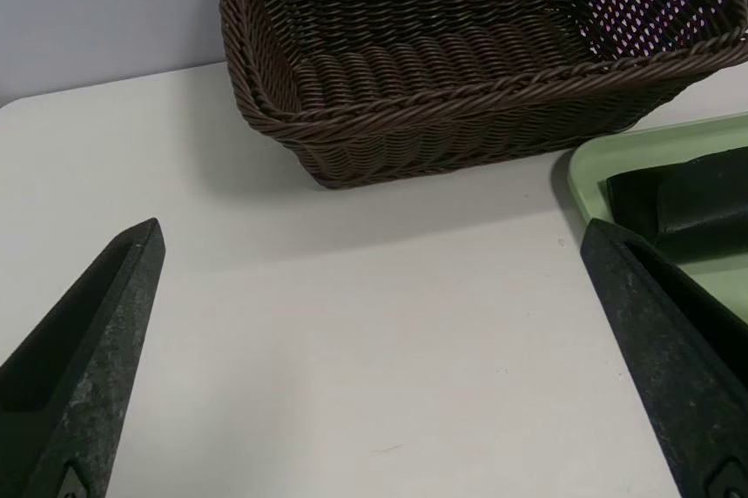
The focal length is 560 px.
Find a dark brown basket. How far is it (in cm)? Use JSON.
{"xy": [434, 56], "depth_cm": 44.1}
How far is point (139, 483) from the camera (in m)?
0.303
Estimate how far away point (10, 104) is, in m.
0.479
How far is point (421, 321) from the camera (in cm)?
33.6
